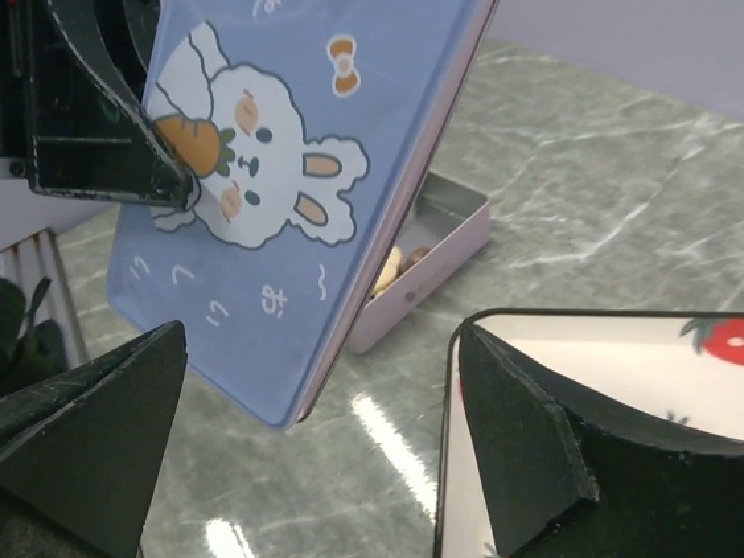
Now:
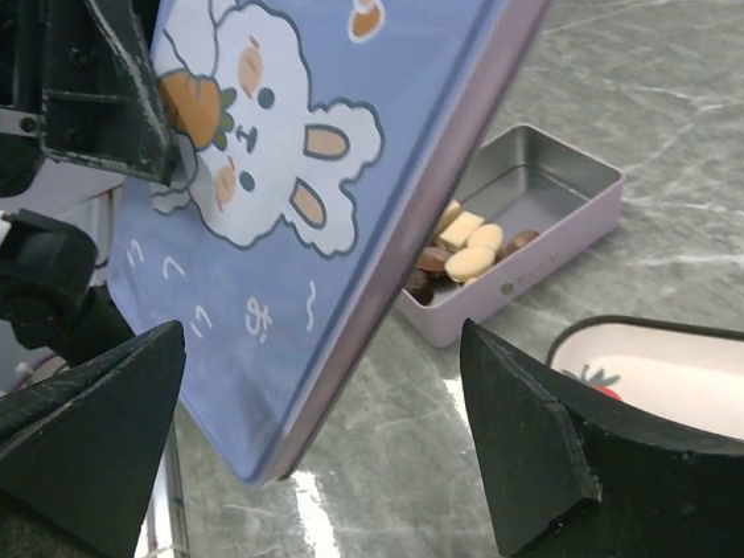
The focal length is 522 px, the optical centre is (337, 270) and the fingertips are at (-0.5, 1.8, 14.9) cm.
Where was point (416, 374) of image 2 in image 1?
[343, 379]
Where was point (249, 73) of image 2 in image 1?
[245, 117]
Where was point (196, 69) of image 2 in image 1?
[192, 114]
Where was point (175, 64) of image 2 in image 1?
[169, 110]
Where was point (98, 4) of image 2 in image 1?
[87, 63]
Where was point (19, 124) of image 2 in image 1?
[8, 169]
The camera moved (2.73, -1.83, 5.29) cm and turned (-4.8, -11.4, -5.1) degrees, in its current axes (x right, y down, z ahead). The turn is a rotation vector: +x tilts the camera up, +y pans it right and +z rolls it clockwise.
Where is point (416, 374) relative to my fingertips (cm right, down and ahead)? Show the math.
Match in image 1: (343, 379)
Lens distortion: small
Without the rotation = (343, 379) rotated by (4.8, 11.4, 5.1) degrees = (440, 340)
Shift in y = 340 − 374 = -34 px
Pixels from centre = 340 − 270 = 70 px
Depth = (focal length × move down − pixels from centre × move ahead) ÷ shift = (522 × (-1.83) − 70 × 5.29) ÷ (-34) = (-955.26 − 370.3) ÷ (-34) = -1325.56 ÷ (-34) = 39.0 cm
Right of the camera = (x − centre x) × depth ÷ focal length = (416 − 337) × 39.0 ÷ 522 = 5.9 cm
Down from the camera = (y − centre y) × depth ÷ focal length = (374 − 270) × 39.0 ÷ 522 = 7.8 cm
From the fingertips = (right, down, depth) − fingertips = (5.9, 7.8, 39.0) − (-0.5, 1.8, 14.9) = (6.4, 6.0, 24.1) cm
If I closed now, would that point be between the fingertips? no
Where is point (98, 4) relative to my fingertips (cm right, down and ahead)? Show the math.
Match in image 1: (87, 63)
Lens distortion: small
Without the rotation = (87, 63) rotated by (4.8, 11.4, 5.1) degrees = (218, 10)
Shift in x = 218 − 98 = 120 px
Pixels from centre = 218 − 337 = -119 px
Depth = (focal length × move right − pixels from centre × move ahead) ÷ shift = (522 × 2.73 − (-119) × 5.29) ÷ 120 = (1425.06 − (-629.51)) ÷ 120 = 2054.57 ÷ 120 = 17.1 cm
Right of the camera ≈ -8.0 cm
Down from the camera ≈ -8.8 cm
From the fingertips = (right, down, depth) − fingertips = (-8.0, -8.8, 17.1) − (-0.5, 1.8, 14.9) = (-7.5, -10.6, 2.2) cm
If I closed now, would that point be between the fingertips? no
